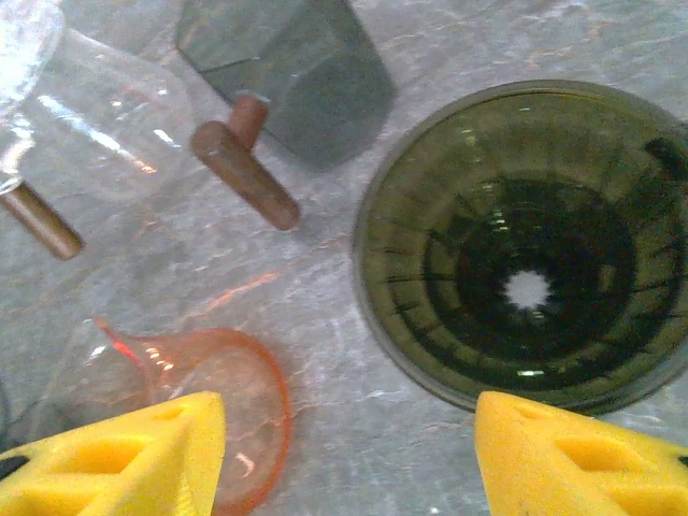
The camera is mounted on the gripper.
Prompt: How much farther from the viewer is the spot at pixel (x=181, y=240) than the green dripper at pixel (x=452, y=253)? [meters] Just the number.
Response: 0.129

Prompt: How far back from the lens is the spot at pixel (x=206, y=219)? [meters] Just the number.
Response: 0.300

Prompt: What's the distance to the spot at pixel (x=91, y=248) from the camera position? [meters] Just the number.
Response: 0.350

